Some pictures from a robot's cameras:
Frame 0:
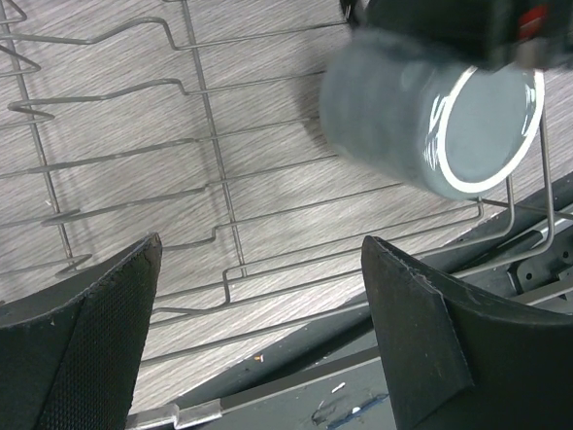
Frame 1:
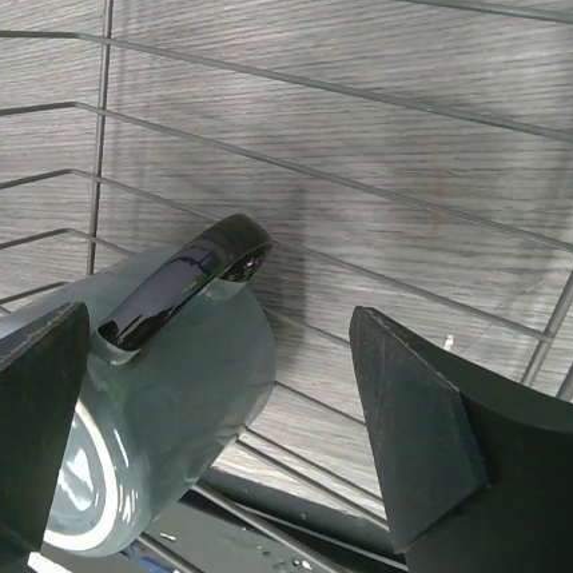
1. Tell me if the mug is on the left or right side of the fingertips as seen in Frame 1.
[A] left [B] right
[A]
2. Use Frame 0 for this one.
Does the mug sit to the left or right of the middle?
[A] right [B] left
[A]
